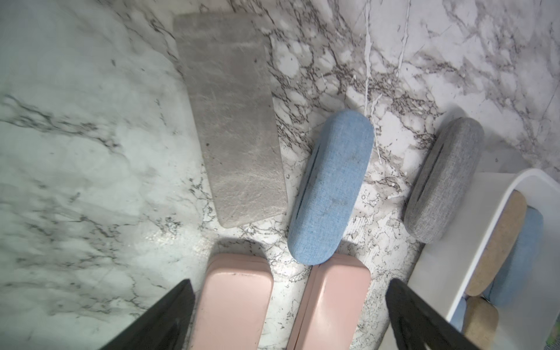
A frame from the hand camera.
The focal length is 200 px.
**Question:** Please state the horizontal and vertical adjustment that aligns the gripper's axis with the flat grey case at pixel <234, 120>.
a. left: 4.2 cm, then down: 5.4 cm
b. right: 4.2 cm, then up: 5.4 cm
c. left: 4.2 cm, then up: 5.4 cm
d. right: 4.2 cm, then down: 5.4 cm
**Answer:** c. left: 4.2 cm, then up: 5.4 cm

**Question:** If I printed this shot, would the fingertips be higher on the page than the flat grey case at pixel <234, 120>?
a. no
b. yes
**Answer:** a. no

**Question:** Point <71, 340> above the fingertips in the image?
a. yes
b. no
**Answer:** b. no

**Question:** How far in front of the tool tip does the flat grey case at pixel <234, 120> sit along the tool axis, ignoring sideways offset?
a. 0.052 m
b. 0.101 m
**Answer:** b. 0.101 m

